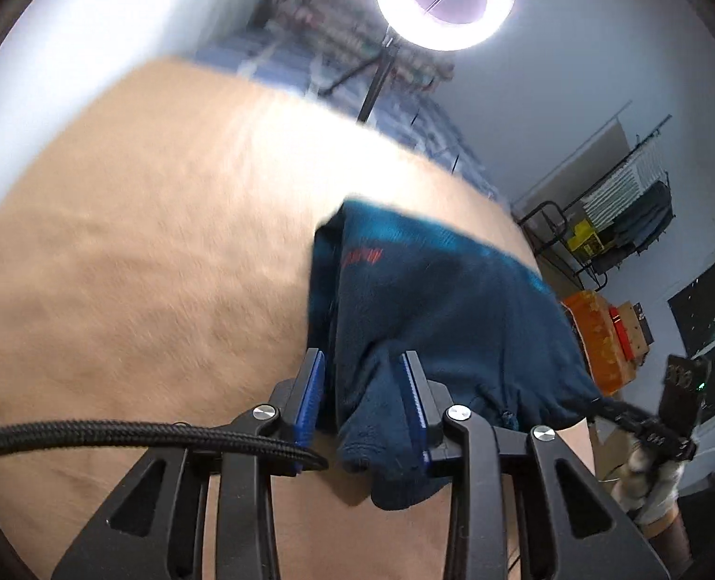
the red logo @ <361, 257> distance from viewpoint - 7.6 in
the fleece @ <434, 308> depth from viewpoint - 7.5 in
depth order the tan bed @ <147, 270> vs pixel <272, 81> - farther - pixel <272, 81>
nearest to cam (pixel <508, 62>|pixel <308, 58>) - pixel <308, 58>
less depth (pixel <523, 485> vs pixel <303, 161>) - pixel <523, 485>
viewer distance to pixel <311, 129> - 14.8 in
distance the tan bed @ <147, 270> to the red logo @ <361, 257> - 5.8 in
pixel <354, 53> range from camera - 30.5 in
